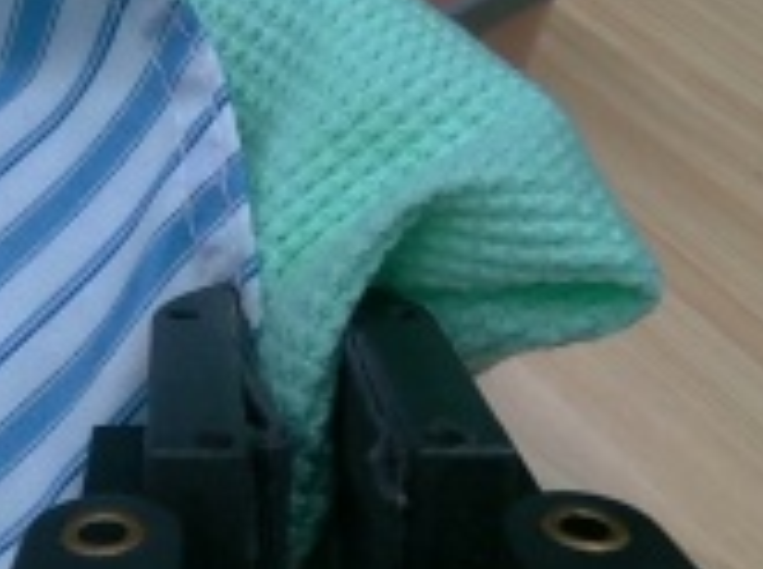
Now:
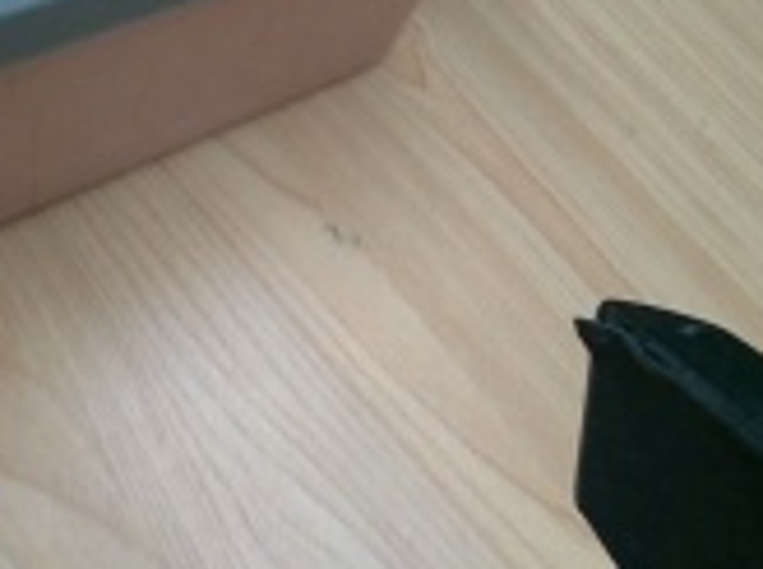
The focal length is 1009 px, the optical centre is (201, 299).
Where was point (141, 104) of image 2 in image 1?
hidden
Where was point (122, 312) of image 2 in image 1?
hidden
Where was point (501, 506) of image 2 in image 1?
hidden
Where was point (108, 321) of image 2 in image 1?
hidden
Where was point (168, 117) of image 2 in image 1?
hidden
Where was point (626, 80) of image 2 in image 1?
[748, 124]
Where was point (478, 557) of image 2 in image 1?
out of view
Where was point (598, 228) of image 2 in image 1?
[734, 278]
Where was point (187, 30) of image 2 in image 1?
hidden
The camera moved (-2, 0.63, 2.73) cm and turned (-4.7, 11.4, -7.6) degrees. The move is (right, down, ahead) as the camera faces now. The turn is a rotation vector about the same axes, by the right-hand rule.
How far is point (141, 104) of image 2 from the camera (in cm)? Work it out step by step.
Match in image 1: hidden, so can't triangulate
Depth by eye ≈ 24.7 cm
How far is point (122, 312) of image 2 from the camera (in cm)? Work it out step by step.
Match in image 1: hidden, so can't triangulate
Depth by eye ≈ 25.8 cm
